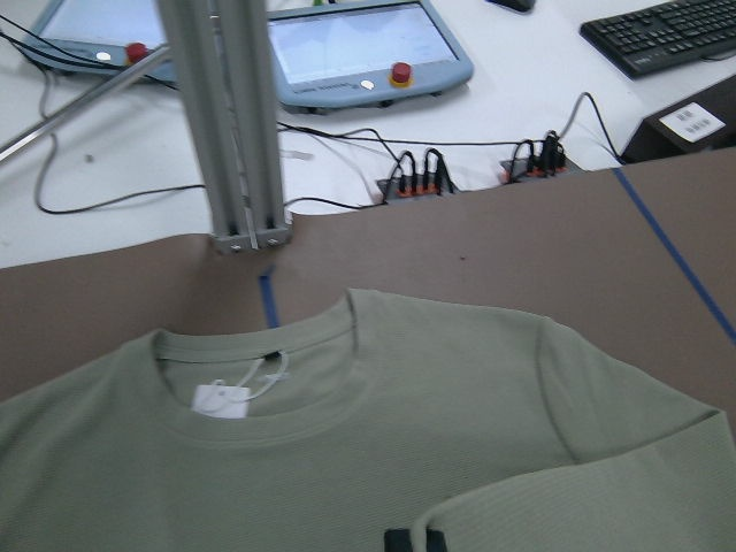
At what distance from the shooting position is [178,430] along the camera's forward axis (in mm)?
391

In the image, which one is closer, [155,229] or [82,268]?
[82,268]

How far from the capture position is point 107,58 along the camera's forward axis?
0.73 m

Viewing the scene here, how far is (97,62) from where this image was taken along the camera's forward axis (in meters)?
0.72

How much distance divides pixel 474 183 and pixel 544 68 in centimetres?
30.1

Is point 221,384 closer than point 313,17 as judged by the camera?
Yes

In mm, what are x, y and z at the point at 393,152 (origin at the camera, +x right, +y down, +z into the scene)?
(33, -165, 721)

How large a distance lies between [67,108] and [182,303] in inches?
14.26

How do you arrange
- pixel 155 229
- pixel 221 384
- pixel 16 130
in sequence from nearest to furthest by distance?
1. pixel 221 384
2. pixel 155 229
3. pixel 16 130

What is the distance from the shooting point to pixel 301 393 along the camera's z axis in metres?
0.41

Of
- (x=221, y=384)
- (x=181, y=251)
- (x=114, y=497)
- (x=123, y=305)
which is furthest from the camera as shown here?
(x=181, y=251)

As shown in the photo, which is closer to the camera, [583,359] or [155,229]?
[583,359]

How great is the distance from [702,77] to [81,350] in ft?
3.24

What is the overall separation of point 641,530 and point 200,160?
408mm

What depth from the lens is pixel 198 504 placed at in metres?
0.36

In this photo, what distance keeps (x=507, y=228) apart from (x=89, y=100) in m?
0.53

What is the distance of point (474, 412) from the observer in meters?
0.42

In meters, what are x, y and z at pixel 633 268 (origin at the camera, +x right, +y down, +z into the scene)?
(0.254, -0.006, 0.513)

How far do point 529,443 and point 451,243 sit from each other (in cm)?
19.5

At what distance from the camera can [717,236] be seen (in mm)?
545

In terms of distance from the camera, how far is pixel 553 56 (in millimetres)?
877

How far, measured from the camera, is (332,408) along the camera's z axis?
0.41 metres

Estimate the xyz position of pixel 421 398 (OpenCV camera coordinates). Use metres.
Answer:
(0.041, 0.098, 0.420)
